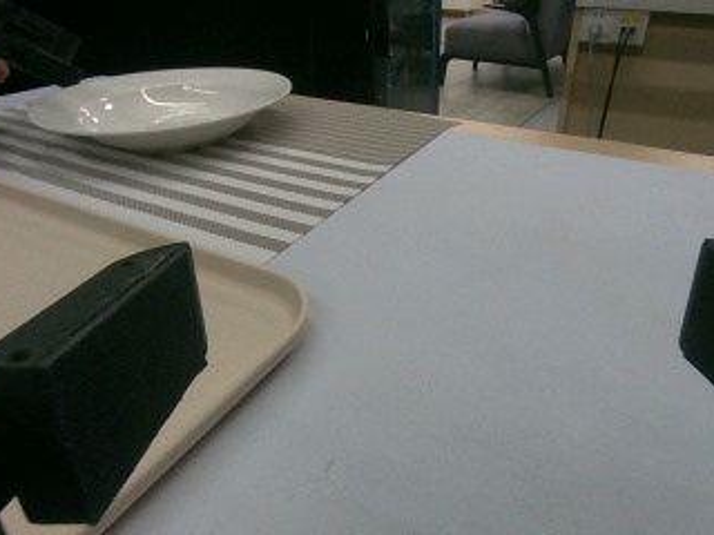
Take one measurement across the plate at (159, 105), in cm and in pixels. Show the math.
Actual size ~ 18.7 cm
Edge pixels: (27, 119), (272, 103)
Size in pixels = sqrt((272 - 27)**2 + (119 - 103)**2) = 246 px
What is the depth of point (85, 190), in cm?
34.5
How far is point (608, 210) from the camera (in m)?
0.31
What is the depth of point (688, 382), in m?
0.19
